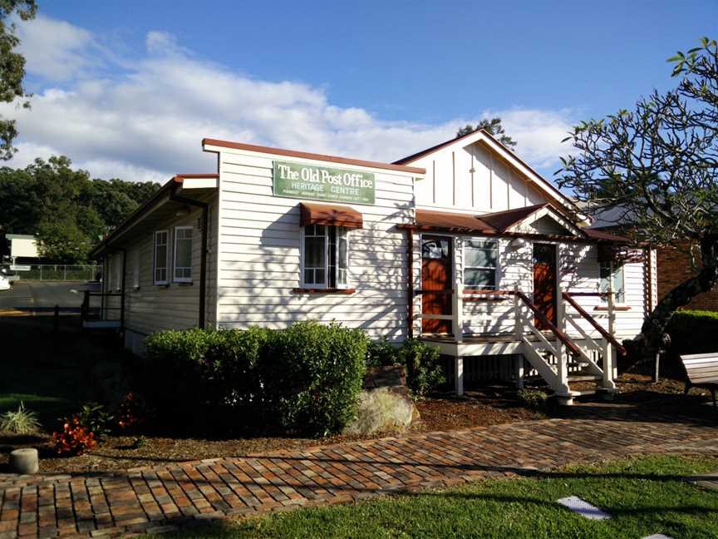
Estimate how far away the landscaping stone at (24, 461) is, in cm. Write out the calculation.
Opposite edges: (9, 460), (39, 460)
Actual size ≈ 31.7 cm
Apparent size = 39 − 9 = 30 px
Focal length ≈ 530 px
Depth = focal length × actual size / apparent size = 530 × 31.7 / 30 = 560.0 cm
